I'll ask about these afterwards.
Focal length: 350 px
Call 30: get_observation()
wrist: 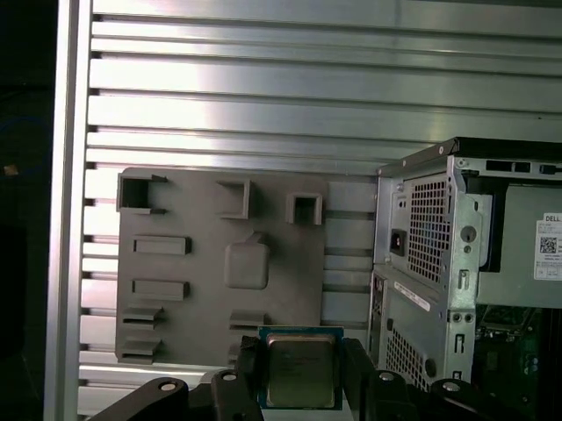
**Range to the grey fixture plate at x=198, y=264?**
368 millimeters.

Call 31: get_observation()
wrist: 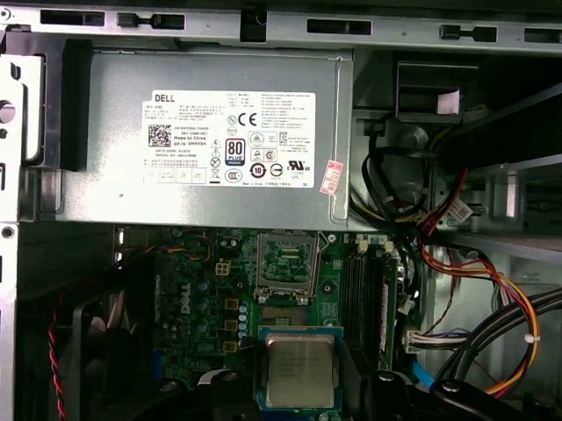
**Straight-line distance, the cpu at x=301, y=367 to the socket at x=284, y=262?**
152 millimeters.

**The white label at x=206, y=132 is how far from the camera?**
155 millimeters.

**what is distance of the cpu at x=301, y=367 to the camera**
150 millimeters.

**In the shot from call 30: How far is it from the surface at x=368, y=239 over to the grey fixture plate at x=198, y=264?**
184 millimeters.

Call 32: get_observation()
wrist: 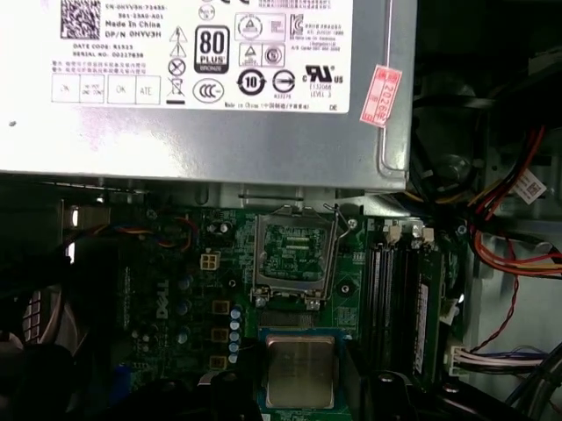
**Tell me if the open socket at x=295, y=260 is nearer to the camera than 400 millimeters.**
Yes.

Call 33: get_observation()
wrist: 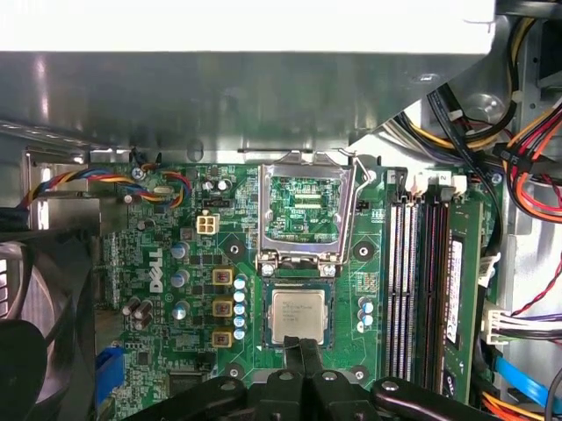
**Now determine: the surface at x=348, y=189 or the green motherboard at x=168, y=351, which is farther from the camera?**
The green motherboard at x=168, y=351.

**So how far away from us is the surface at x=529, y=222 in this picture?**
205 millimeters.

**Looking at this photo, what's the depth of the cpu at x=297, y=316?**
200 millimeters.

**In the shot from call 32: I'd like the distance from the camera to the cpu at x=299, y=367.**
151 millimeters.

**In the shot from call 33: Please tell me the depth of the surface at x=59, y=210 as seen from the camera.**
171 millimeters.

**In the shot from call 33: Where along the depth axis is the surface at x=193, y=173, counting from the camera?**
199 millimeters.

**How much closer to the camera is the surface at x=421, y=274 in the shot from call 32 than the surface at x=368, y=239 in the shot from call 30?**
158 millimeters.

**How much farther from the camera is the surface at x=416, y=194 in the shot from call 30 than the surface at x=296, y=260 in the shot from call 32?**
68 millimeters.

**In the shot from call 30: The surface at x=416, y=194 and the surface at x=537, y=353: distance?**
231 millimeters.

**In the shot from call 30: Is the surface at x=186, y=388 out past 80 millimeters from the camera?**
Yes.

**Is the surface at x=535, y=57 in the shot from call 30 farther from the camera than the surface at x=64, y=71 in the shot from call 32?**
Yes.

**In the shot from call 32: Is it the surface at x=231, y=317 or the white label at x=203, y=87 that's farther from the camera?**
The surface at x=231, y=317.

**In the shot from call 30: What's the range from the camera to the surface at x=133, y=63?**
373 millimeters.

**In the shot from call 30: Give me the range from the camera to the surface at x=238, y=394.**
97 millimeters.

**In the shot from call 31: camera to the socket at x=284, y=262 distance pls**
299 millimeters.

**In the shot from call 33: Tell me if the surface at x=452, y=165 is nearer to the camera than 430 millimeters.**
Yes.

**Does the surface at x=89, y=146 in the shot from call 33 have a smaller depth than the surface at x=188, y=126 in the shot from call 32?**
No.

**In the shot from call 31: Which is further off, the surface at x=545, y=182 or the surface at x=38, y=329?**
The surface at x=545, y=182.

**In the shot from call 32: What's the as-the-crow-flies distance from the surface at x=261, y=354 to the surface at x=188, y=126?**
103 millimeters.

